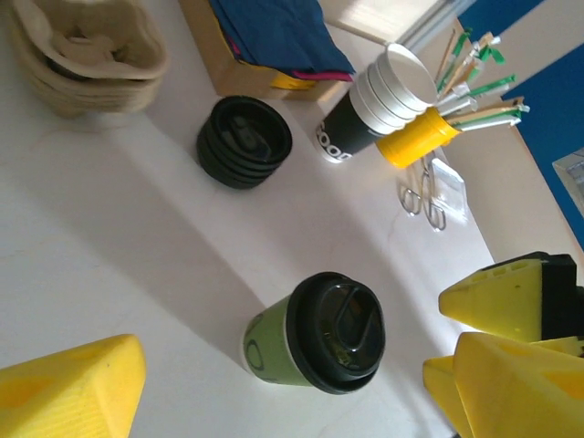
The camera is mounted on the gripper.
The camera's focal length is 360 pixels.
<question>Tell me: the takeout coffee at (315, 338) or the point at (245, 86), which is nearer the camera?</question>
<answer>the takeout coffee at (315, 338)</answer>
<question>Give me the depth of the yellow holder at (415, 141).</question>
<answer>about 23 inches</answer>
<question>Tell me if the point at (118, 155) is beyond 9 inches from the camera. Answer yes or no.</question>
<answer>yes</answer>
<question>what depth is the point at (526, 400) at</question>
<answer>about 3 inches</answer>
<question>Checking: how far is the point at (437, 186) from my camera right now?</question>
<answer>about 26 inches</answer>
